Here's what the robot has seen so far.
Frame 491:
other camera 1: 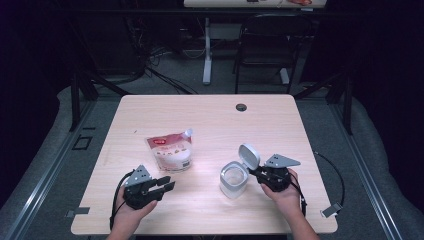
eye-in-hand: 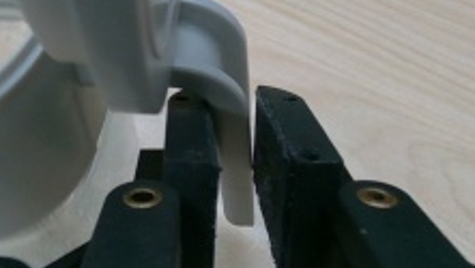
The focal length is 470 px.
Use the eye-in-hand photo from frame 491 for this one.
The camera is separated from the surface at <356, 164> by 7 inches.
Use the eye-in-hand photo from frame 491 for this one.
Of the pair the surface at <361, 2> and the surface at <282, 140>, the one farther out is the surface at <361, 2>.
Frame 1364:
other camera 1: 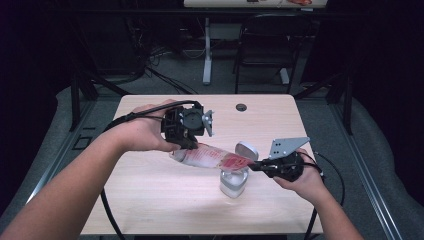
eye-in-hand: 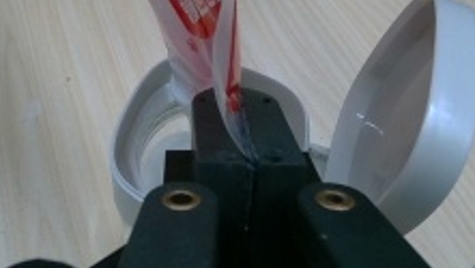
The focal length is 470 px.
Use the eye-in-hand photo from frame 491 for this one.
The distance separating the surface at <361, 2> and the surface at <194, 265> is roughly 8 inches.
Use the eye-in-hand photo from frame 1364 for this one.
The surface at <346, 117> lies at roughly 7 inches from the camera.
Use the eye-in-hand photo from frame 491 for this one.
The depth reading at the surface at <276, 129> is 3 inches.
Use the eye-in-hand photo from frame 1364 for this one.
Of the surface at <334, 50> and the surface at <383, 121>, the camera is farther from the surface at <334, 50>.
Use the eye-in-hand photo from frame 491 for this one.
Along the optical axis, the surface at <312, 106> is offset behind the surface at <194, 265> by 5 inches.
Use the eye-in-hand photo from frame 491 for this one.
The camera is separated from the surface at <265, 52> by 9 inches.
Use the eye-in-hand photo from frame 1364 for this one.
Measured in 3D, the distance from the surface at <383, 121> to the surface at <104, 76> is 8 inches.
